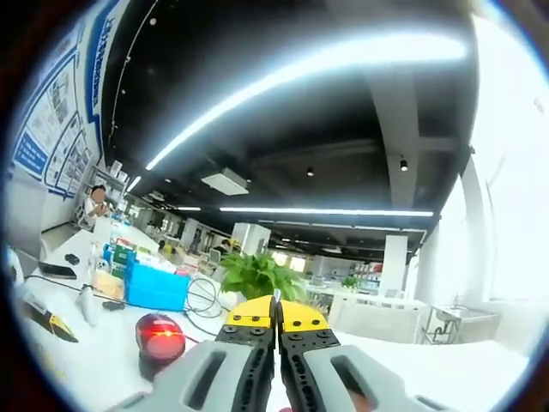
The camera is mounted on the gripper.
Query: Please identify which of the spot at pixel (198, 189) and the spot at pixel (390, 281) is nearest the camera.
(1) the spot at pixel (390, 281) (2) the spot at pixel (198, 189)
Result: (1)
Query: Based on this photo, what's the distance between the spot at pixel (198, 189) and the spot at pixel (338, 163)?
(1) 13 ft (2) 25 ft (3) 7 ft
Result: (1)
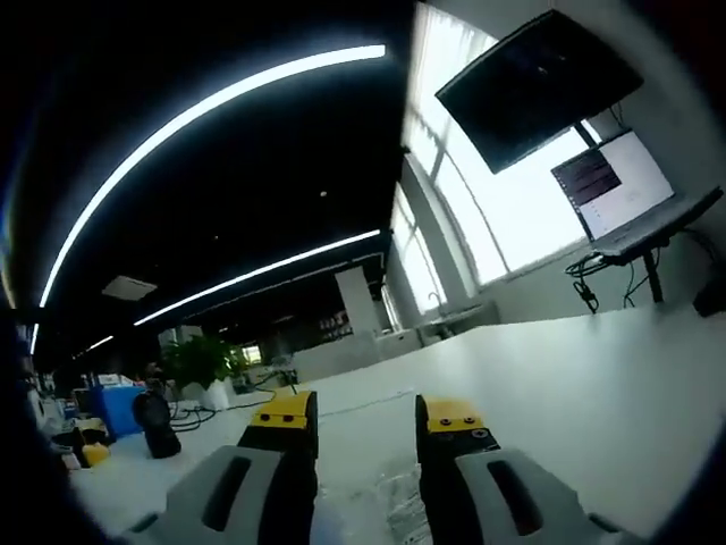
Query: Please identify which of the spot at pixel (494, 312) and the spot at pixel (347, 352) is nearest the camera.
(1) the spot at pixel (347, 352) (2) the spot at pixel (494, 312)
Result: (1)
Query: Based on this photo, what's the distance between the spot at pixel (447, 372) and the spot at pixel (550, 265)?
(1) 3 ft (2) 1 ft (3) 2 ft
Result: (1)
